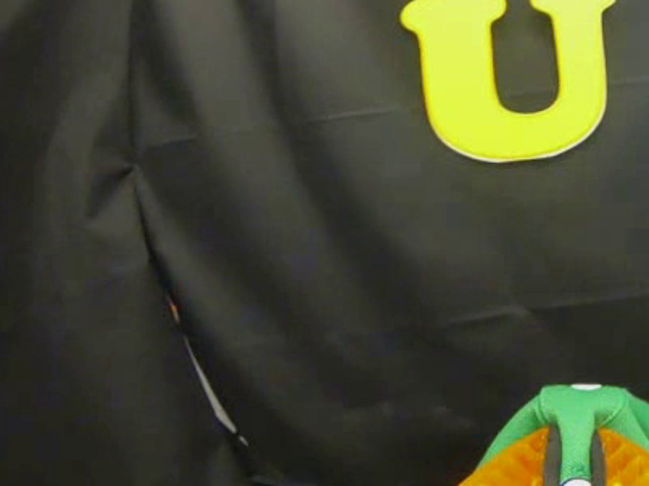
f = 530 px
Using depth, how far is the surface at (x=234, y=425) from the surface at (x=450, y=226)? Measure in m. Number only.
0.589
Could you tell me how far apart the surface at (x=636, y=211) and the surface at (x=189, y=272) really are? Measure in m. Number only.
0.726
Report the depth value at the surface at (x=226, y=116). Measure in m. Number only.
0.799
